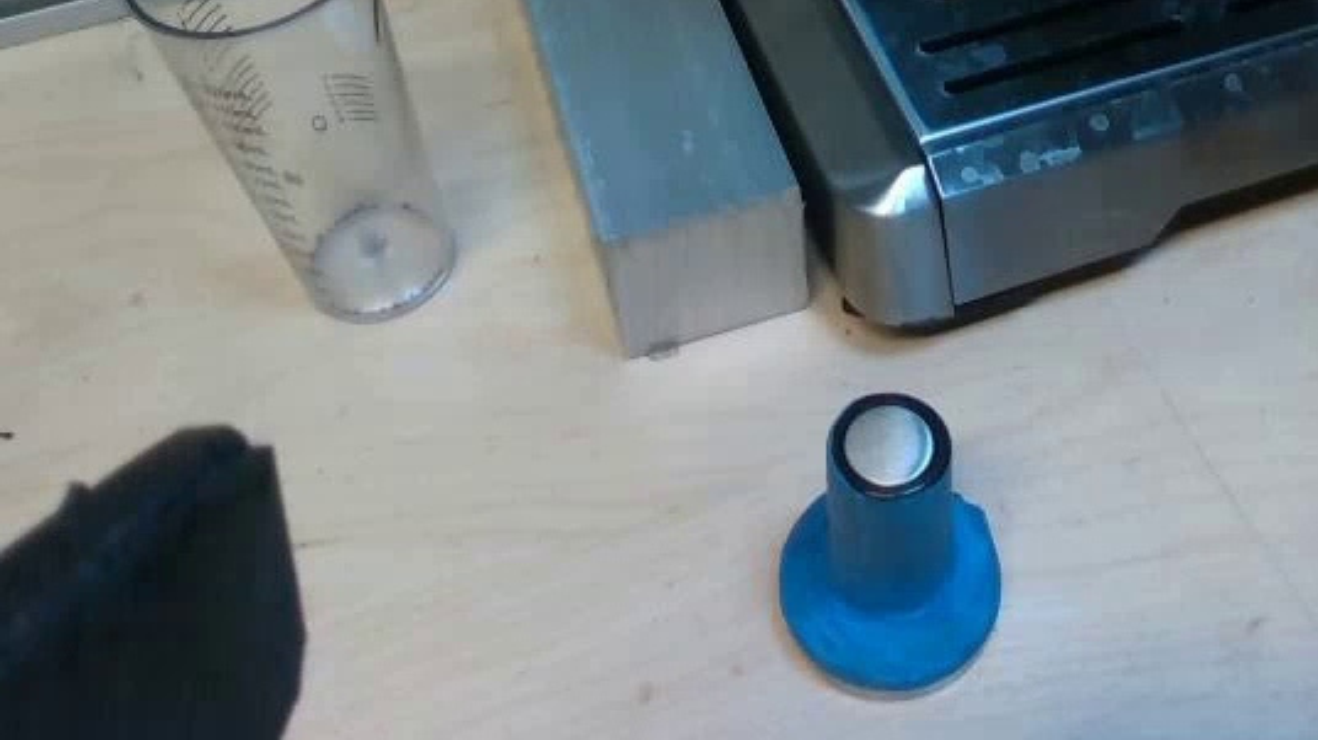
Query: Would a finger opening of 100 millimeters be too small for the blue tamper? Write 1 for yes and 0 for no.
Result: 0
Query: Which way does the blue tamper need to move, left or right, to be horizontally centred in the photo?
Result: left
